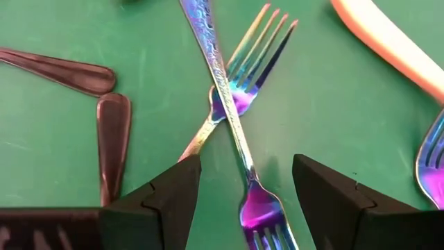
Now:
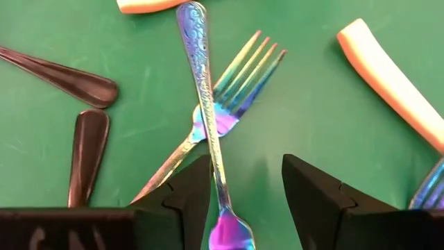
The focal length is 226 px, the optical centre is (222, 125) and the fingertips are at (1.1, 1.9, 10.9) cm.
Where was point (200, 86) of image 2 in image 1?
[213, 65]
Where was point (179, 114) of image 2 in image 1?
[187, 96]
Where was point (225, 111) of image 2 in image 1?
[240, 89]
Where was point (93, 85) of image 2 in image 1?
[90, 75]
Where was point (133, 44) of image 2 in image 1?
[125, 28]
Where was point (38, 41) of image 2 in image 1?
[26, 36]
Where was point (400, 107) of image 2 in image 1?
[400, 62]
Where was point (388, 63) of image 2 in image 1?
[383, 19]
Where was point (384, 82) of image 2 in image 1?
[382, 39]
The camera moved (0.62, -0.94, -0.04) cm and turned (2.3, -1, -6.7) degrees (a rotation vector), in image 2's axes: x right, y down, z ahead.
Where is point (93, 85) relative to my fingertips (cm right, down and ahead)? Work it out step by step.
Match in image 1: (90, 75)
Lens distortion: small
With the camera's turn undone = (90, 75) rotated by (-2.3, 1, 6.7) degrees = (102, 70)
Parallax in y = 70 - 85 = -15 px
Pixels from centre = 70 - 125 = -55 px
Depth = (focal length * move down - pixels from centre * move ahead) / parallax = (226 * (-0.94) - (-55) * (-0.04)) / (-15) = (-212.44 - 2.2) / (-15) = -214.64 / (-15) = 14.3 cm
Right of the camera = (x - centre x) * depth / focal length = (93 - 222) * 14.3 / 226 = -8.2 cm
Down from the camera = (y - centre y) * depth / focal length = (85 - 125) * 14.3 / 226 = -2.5 cm
From the fingertips = (right, down, depth) - fingertips = (-8.2, -2.5, 14.3) - (1.1, 1.9, 10.9) = (-9.3, -4.4, 3.4) cm
Between the fingers? no
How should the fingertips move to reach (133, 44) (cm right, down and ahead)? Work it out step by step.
Match in image 1: (125, 28)
Lens distortion: small
With the camera's turn undone = (125, 28) rotated by (-2.3, 1, 6.7) degrees = (142, 29)
Parallax in y = 29 - 44 = -15 px
Pixels from centre = 29 - 125 = -96 px
Depth = (focal length * move down - pixels from centre * move ahead) / parallax = (226 * (-0.94) - (-96) * (-0.04)) / (-15) = (-212.44 - 3.84) / (-15) = -216.28 / (-15) = 14.4 cm
Right of the camera = (x - centre x) * depth / focal length = (133 - 222) * 14.4 / 226 = -5.7 cm
Down from the camera = (y - centre y) * depth / focal length = (44 - 125) * 14.4 / 226 = -5.2 cm
From the fingertips = (right, down, depth) - fingertips = (-5.7, -5.2, 14.4) - (1.1, 1.9, 10.9) = (-6.8, -7.1, 3.5) cm
Between the fingers? no
